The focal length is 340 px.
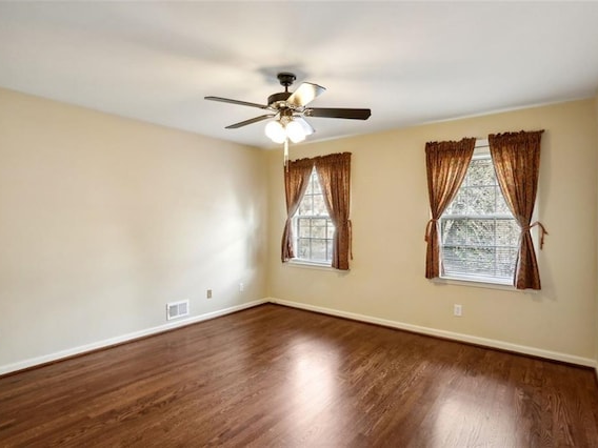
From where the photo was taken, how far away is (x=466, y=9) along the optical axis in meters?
1.92

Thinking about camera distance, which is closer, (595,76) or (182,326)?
(595,76)

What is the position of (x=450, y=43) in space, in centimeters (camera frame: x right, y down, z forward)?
(99, -118, 228)

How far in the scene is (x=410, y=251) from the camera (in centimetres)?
431

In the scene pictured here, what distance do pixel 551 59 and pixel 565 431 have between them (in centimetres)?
256

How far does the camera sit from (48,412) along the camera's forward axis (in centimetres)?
241

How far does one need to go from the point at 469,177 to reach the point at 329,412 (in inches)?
117

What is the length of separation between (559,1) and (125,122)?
3.91 m

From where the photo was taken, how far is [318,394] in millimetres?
2723

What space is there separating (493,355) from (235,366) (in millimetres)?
2611

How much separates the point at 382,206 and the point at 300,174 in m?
1.40

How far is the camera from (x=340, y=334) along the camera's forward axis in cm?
417

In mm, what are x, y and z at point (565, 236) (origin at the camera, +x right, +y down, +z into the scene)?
(2575, 117, 3396)

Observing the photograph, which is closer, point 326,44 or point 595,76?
point 326,44

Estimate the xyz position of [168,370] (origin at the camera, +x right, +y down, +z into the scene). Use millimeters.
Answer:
(-1206, 1359, 3135)

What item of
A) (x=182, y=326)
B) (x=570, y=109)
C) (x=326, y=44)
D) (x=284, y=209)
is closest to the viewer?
(x=326, y=44)

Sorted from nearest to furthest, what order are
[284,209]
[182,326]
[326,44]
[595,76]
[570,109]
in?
[326,44]
[595,76]
[570,109]
[182,326]
[284,209]

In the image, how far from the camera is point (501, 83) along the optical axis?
117 inches

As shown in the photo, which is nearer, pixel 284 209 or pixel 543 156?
pixel 543 156

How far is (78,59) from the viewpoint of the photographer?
2466mm

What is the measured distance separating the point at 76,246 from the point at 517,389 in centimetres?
427

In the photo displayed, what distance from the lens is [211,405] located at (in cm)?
254

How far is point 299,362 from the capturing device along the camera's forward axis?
334cm
